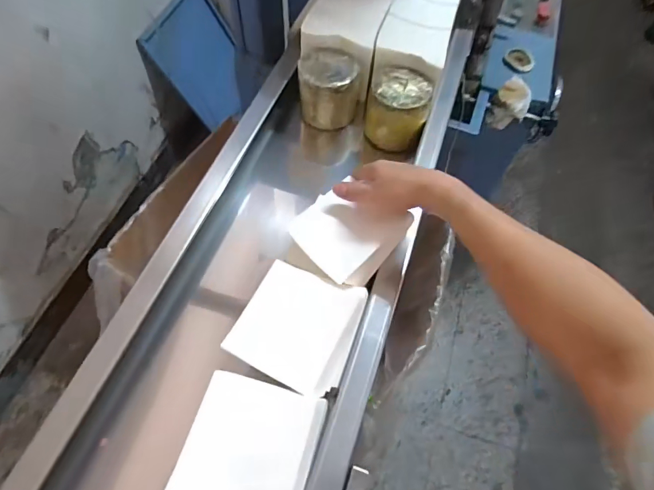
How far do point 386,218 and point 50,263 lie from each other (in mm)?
1292

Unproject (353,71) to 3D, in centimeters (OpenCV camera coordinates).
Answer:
(4.1, -27.0, 64.3)

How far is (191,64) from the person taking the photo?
159.7 centimetres

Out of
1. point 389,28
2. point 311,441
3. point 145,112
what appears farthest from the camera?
point 145,112

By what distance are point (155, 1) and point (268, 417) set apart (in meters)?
1.579

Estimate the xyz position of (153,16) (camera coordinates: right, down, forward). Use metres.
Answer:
(-0.614, -0.809, 1.466)

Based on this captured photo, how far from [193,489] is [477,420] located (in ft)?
4.014

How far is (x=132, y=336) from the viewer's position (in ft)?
1.581

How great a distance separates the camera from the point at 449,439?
1.334 metres

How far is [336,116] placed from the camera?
68.0 centimetres

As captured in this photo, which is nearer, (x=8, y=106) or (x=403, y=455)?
(x=8, y=106)

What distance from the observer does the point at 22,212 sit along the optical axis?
3.951ft

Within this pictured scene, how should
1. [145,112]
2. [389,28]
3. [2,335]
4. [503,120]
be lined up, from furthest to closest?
[145,112], [2,335], [503,120], [389,28]

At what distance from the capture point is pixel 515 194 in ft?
5.527

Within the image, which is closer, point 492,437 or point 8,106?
point 8,106

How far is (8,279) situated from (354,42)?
47.93 inches

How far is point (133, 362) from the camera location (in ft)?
1.630

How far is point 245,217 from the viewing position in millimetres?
1209

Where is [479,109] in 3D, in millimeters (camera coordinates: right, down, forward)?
(356, -318, 967)

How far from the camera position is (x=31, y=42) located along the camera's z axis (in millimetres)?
1095

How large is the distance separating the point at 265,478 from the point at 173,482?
0.082m

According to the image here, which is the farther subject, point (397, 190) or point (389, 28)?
point (389, 28)

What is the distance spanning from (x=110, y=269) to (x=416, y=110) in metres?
0.596
